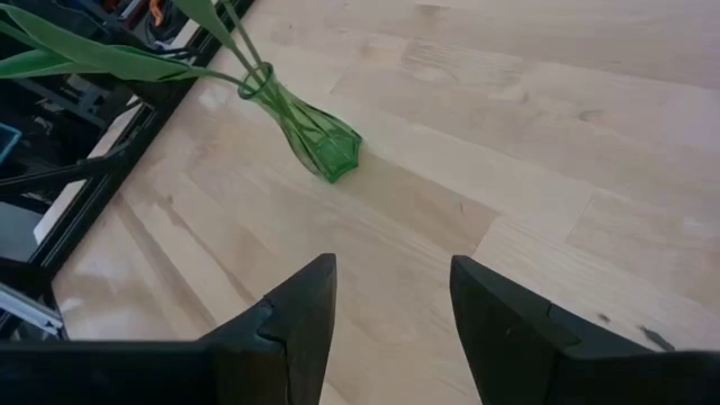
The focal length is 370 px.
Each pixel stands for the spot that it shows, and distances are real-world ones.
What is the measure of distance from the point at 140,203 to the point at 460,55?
1.649 feet

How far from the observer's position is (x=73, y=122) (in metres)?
2.281

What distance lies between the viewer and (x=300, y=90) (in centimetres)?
47.0

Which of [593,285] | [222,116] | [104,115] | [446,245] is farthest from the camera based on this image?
[104,115]

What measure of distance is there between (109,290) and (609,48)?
2.107 feet

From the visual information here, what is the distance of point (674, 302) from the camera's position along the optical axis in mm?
215

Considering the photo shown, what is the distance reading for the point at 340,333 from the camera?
31.0 cm

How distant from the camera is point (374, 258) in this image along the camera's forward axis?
1.062ft

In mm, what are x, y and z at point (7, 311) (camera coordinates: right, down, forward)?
(-561, 169, 572)

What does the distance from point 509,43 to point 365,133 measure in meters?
0.163

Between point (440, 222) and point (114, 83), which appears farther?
point (114, 83)

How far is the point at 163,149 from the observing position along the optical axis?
58.3 centimetres

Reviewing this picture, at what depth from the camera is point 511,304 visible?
0.241ft

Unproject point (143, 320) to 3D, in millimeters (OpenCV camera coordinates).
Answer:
(-267, 142, 442)

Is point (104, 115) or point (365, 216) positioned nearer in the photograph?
point (365, 216)

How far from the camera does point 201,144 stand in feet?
1.749

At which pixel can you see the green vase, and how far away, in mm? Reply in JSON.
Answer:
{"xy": [321, 142], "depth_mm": 345}

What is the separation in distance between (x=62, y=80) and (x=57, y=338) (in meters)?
2.608
